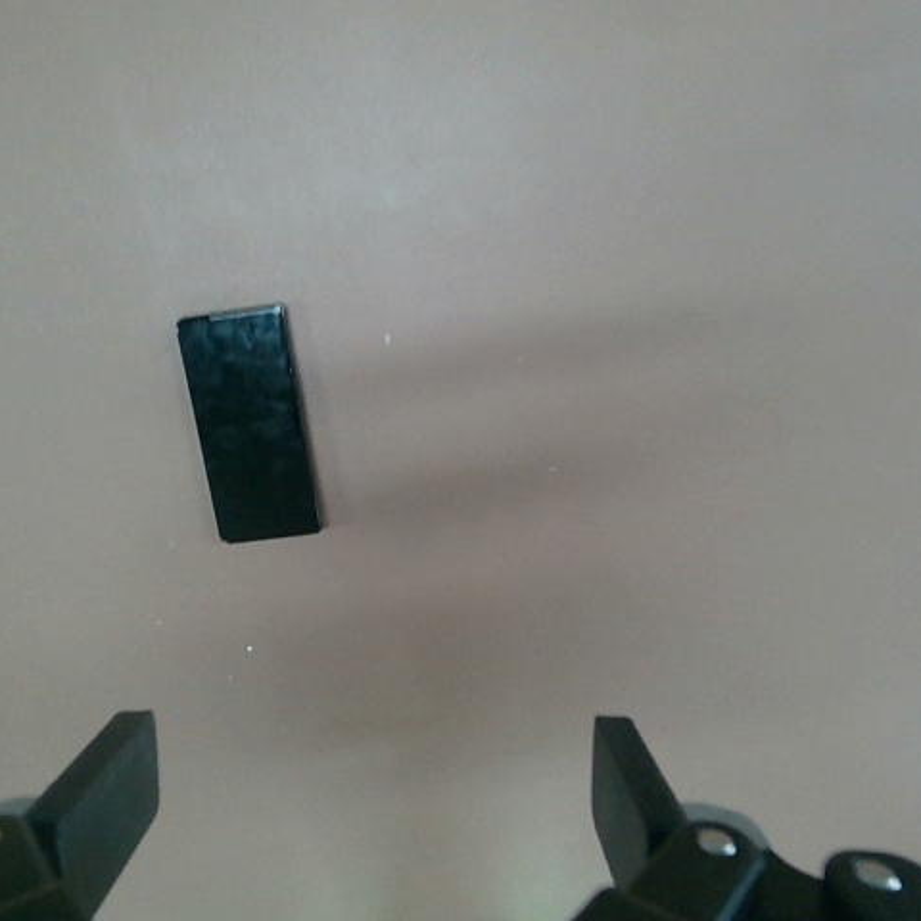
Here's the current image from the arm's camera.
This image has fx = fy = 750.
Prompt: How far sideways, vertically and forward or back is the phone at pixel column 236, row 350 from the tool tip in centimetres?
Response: left by 11.3 cm, then up by 9.6 cm, then forward by 33.5 cm

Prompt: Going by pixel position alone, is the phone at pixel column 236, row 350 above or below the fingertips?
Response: above

